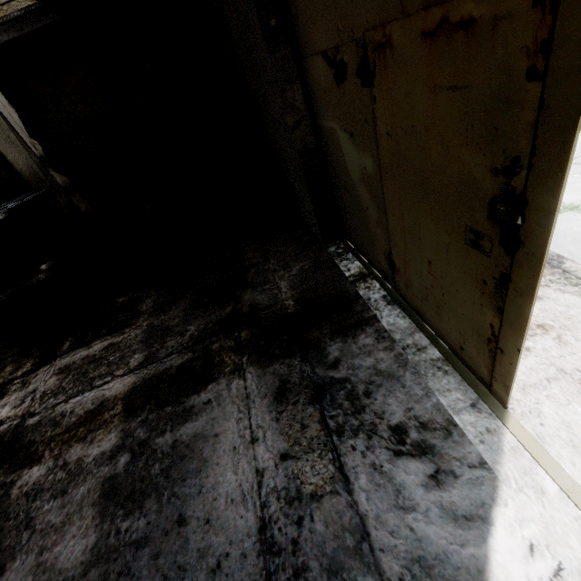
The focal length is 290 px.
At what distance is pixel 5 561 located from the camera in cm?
217

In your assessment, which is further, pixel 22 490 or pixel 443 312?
pixel 22 490

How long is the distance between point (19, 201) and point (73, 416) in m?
3.88

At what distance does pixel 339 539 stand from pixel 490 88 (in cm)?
229

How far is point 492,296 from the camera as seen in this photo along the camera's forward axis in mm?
1536

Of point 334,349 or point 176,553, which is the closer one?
point 176,553

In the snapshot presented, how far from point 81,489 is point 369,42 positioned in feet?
12.7

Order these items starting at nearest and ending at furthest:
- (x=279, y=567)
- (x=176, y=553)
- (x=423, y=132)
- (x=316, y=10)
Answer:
(x=423, y=132) → (x=279, y=567) → (x=176, y=553) → (x=316, y=10)

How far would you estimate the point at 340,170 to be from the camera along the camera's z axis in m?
3.05

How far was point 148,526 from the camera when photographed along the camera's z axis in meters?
2.04

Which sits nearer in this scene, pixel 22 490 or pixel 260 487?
pixel 260 487

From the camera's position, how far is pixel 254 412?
2447mm

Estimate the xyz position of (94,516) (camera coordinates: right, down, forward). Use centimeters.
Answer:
(-149, 172, 221)

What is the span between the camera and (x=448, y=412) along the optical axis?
1.97 m

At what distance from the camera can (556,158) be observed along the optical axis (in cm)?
95

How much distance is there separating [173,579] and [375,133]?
3.15 meters

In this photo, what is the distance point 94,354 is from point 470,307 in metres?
4.33

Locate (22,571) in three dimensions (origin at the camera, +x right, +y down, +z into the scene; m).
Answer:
(-1.92, 2.01, 2.08)

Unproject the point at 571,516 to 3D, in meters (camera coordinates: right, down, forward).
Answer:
(1.39, 1.12, 1.44)

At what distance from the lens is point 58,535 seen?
219 centimetres

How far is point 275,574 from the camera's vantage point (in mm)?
1631

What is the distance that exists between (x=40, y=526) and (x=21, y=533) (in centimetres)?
17

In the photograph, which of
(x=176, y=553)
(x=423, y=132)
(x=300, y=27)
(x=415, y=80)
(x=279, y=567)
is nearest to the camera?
(x=415, y=80)
